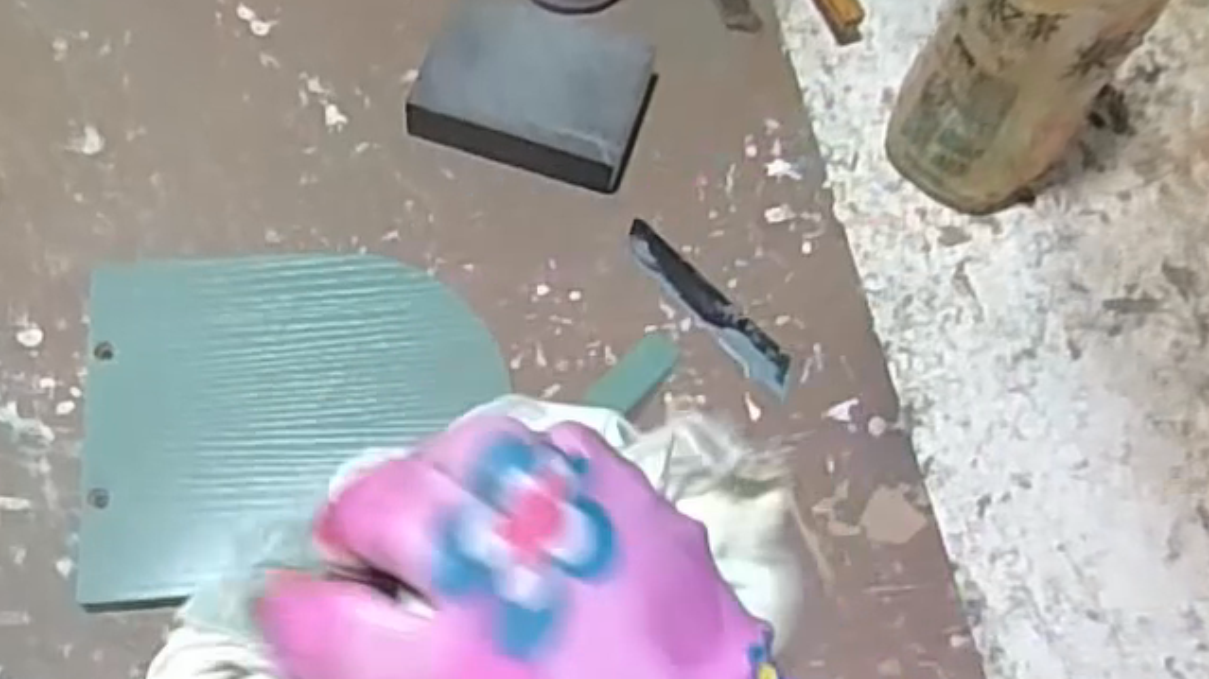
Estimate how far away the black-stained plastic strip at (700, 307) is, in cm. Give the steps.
Edges: (630, 224), (790, 384)
True size ≈ 9.8 cm
Size in the image = √((790 − 630)² + (384 − 224)²) = 226 px
Focal length ≈ 1140 px
Depth = focal length × true size / size in the image = 1140 × 9.8 / 226 = 49.4 cm
